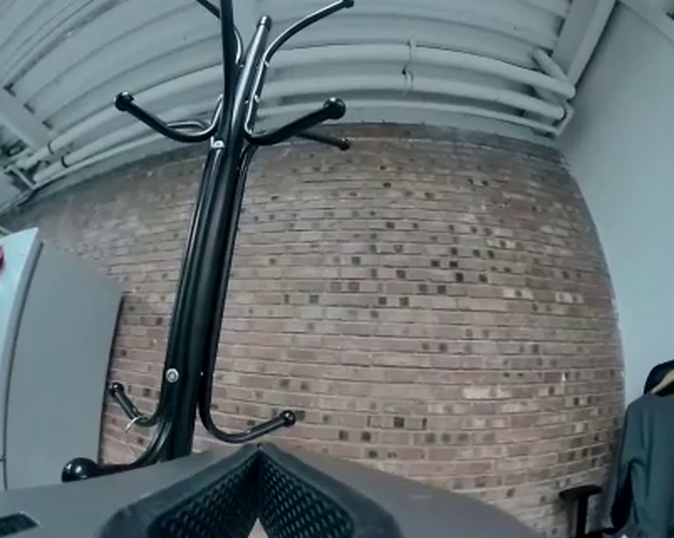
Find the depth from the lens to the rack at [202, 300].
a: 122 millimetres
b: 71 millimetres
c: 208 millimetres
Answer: c
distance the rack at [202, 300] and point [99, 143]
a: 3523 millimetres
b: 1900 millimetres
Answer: b
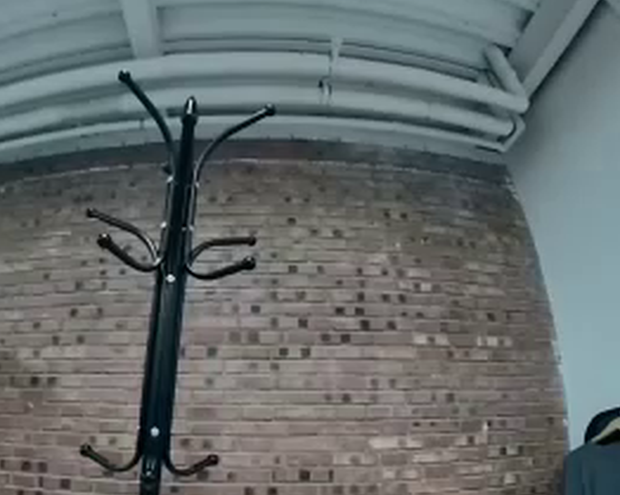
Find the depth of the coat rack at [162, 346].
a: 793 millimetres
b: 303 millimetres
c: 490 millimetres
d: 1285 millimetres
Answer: c
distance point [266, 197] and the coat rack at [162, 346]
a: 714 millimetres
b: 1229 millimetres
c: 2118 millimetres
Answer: b
